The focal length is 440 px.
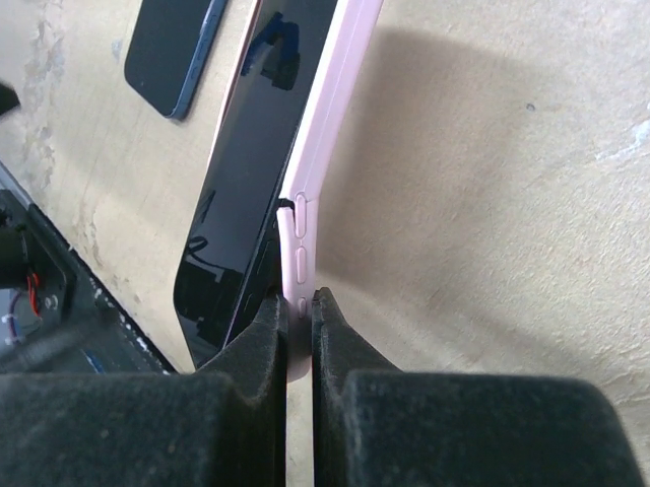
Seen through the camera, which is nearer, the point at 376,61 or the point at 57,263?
the point at 376,61

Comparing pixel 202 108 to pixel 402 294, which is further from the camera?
pixel 202 108

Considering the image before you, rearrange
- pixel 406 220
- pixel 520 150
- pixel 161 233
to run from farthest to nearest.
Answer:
pixel 161 233 > pixel 406 220 > pixel 520 150

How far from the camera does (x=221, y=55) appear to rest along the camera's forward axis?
250 millimetres

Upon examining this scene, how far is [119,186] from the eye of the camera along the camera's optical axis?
1.088 ft

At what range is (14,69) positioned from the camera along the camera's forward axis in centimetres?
46.0

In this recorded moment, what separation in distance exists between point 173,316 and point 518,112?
0.789ft

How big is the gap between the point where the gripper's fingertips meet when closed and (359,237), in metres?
0.059

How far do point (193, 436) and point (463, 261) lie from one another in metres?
0.153

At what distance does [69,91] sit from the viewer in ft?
1.236

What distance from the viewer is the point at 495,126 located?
16.1 cm

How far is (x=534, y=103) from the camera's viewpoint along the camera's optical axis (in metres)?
0.153

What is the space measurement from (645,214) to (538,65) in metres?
0.059

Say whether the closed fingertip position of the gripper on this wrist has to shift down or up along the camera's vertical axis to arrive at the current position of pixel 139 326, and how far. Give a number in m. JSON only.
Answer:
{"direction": "down", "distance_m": 0.045}

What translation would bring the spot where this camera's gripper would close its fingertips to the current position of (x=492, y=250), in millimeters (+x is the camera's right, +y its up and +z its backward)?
(69, 15, -15)

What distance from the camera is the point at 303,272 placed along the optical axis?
0.413 ft

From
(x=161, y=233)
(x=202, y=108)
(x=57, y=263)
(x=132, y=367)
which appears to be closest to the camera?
(x=202, y=108)

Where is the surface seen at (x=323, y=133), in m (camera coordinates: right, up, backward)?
(-0.001, 0.028, -0.114)

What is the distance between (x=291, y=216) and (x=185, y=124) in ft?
0.616

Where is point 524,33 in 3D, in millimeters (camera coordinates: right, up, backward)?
(68, 72, -154)

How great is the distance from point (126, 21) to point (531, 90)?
28.8 cm

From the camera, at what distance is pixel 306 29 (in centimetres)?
12.5

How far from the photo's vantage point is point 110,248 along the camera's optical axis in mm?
345

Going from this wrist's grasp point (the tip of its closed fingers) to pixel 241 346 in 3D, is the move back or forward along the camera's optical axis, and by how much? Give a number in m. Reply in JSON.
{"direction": "back", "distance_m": 0.057}

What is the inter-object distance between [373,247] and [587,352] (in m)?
0.088

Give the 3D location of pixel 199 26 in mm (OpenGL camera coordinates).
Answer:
(-72, 123, -248)

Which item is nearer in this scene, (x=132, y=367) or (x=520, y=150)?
(x=520, y=150)
